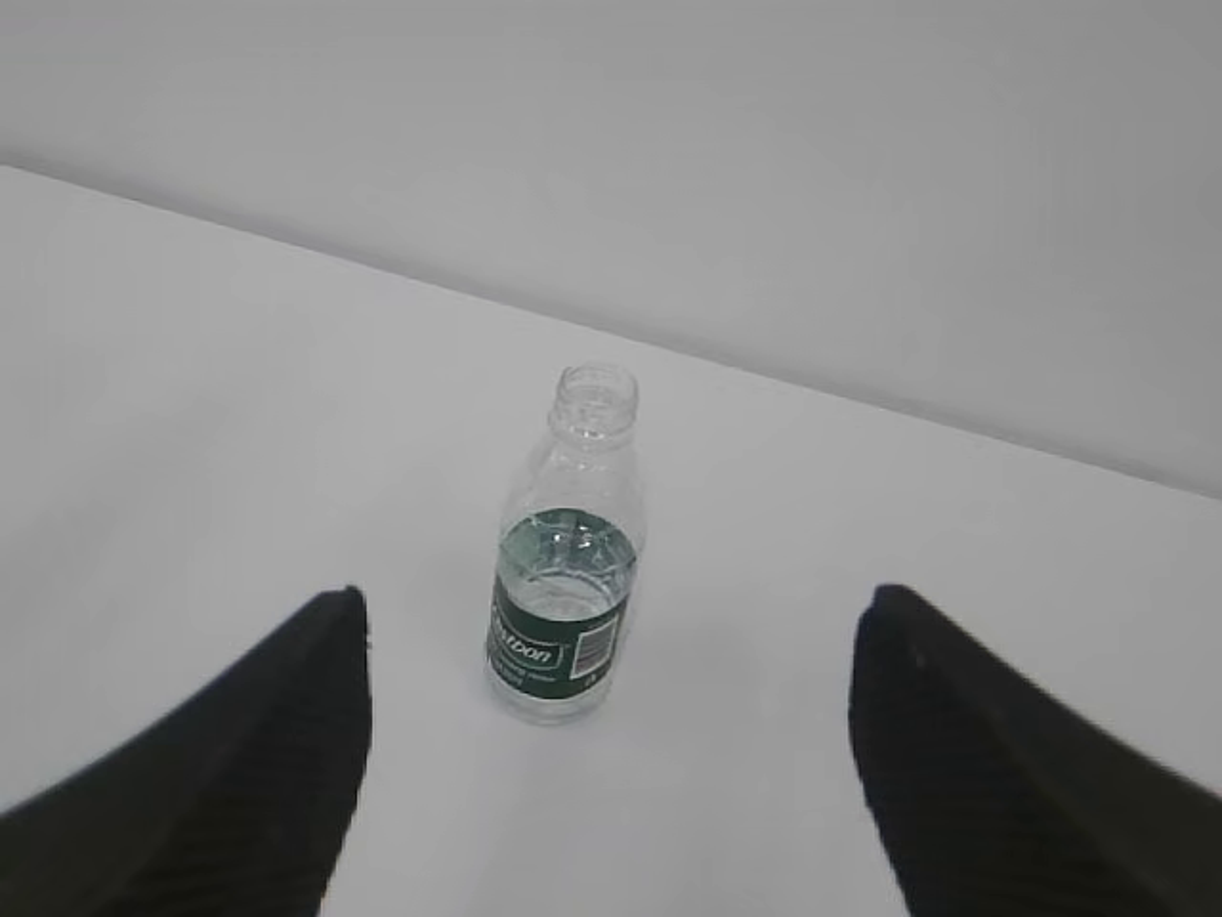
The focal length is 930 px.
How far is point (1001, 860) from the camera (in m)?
0.083
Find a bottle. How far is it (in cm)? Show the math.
Pixel: (566, 575)
Endpoints: (499, 531), (640, 554)
Apparent span = sqrt((640 - 499)^2 + (554 - 531)^2) = 143 px
Physical span ≈ 5.6 cm
Depth = focal length * physical span / apparent span = 930 * 5.6 / 143 = 36.4 cm
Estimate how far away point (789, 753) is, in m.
0.426
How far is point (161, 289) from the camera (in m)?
0.634
